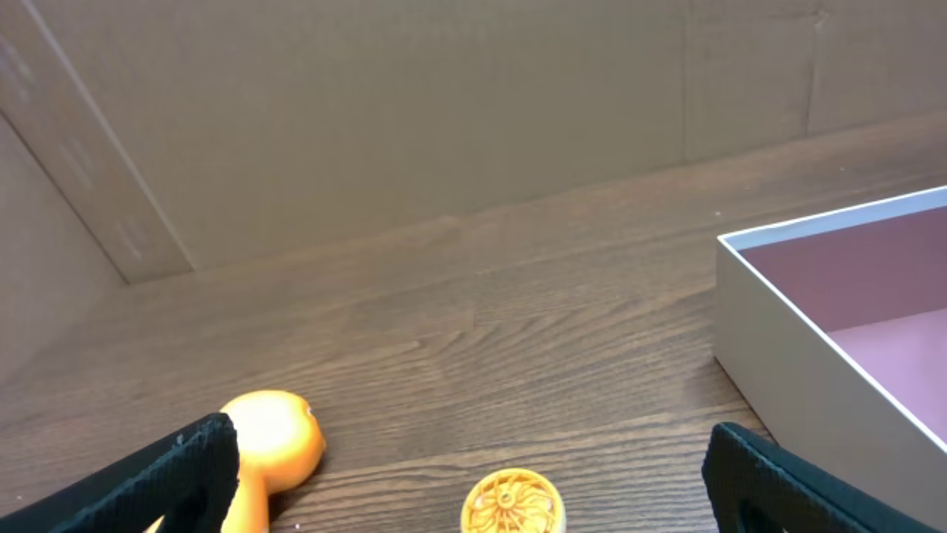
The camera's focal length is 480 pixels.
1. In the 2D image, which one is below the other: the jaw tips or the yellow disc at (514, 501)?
The yellow disc at (514, 501)
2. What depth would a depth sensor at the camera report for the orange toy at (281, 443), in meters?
0.279
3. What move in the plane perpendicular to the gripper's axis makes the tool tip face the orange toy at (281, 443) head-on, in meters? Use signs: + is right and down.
[-0.113, +0.143]
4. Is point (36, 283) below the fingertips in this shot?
No
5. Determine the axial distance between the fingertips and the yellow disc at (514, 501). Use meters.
0.091
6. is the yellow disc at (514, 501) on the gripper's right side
Yes
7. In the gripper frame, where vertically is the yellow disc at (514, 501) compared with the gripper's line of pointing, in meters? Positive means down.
+0.135
